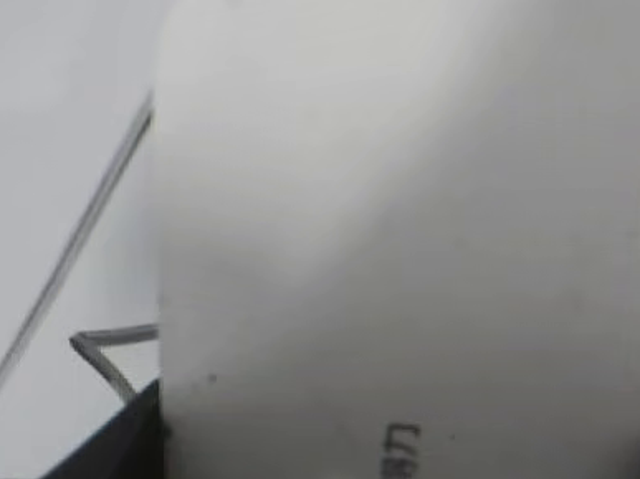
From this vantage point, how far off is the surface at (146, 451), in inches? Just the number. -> 3.8
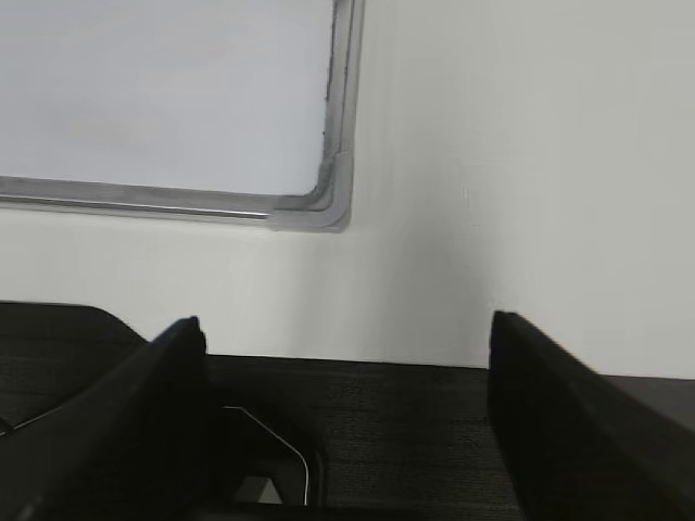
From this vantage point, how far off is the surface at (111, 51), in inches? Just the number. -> 13.6
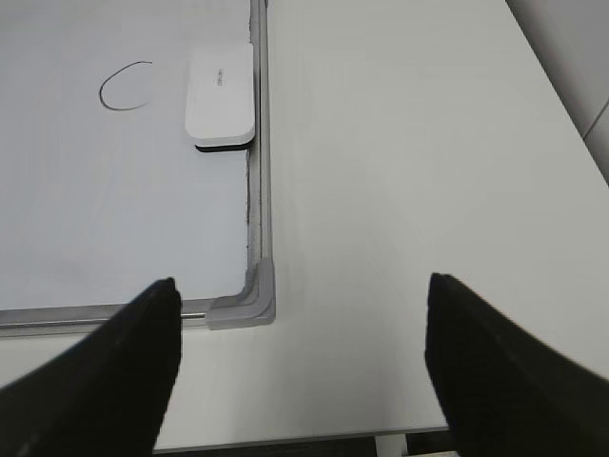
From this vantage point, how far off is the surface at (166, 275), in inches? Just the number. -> 13.9
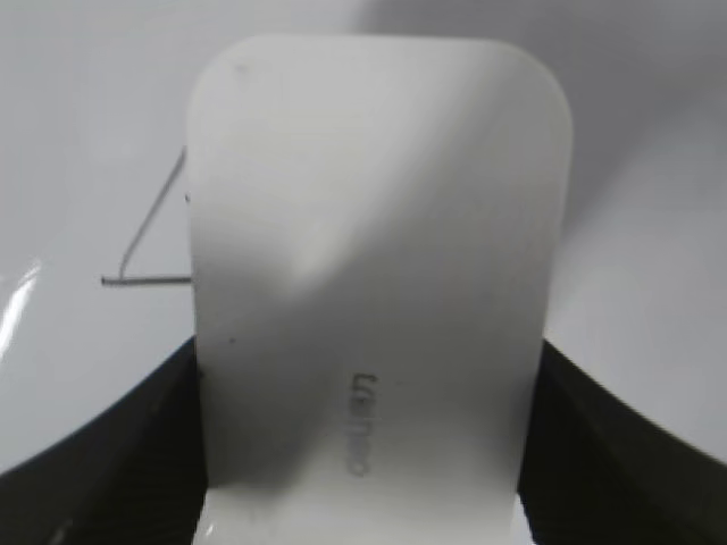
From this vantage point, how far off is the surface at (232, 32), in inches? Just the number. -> 7.4
